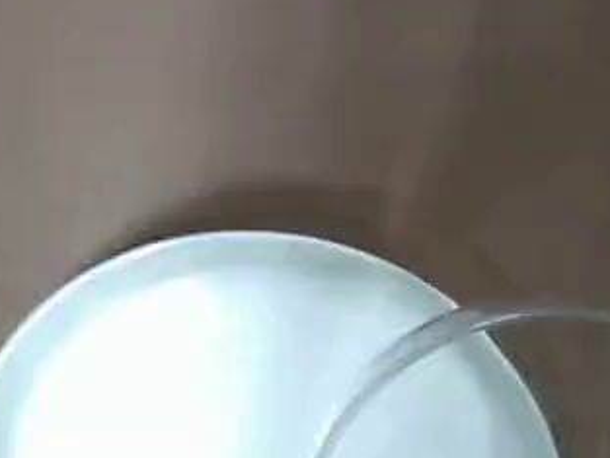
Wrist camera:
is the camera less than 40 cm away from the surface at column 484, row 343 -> yep
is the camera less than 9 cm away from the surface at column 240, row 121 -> nope
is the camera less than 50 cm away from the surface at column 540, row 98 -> yep
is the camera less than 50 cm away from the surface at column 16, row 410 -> yep
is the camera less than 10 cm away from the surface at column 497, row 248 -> nope
